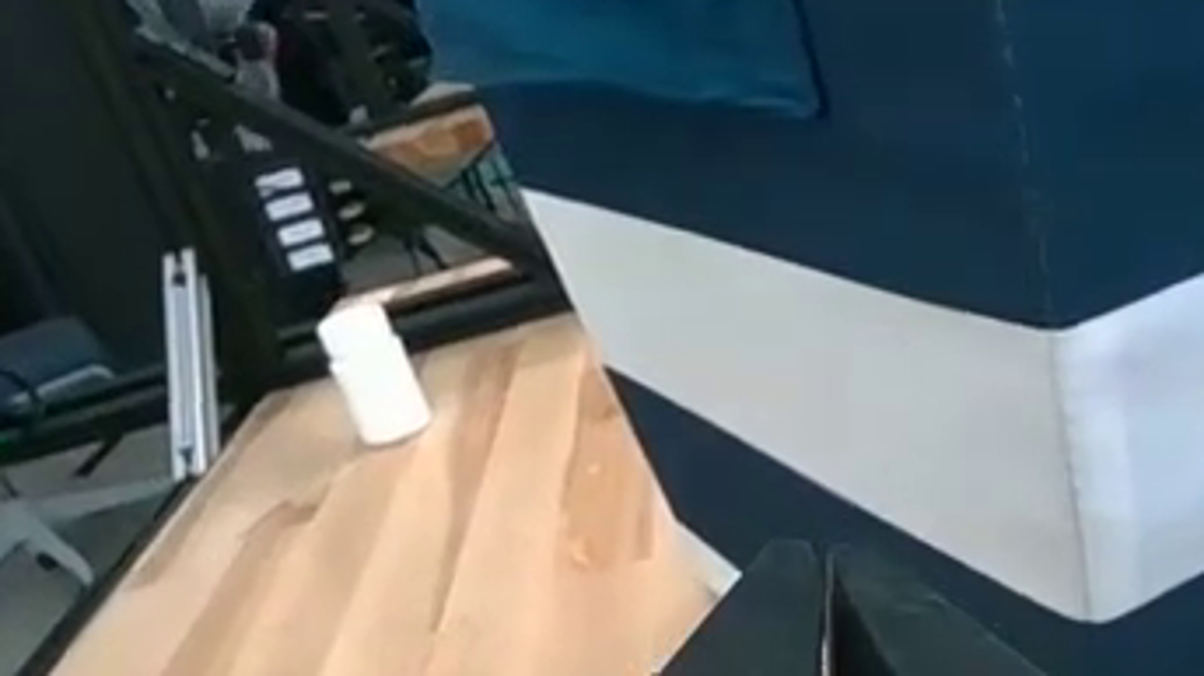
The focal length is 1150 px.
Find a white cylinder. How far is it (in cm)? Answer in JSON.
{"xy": [372, 369], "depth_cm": 62.1}
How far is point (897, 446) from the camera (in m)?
0.237
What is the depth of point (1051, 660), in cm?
23.2
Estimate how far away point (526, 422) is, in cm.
61.5
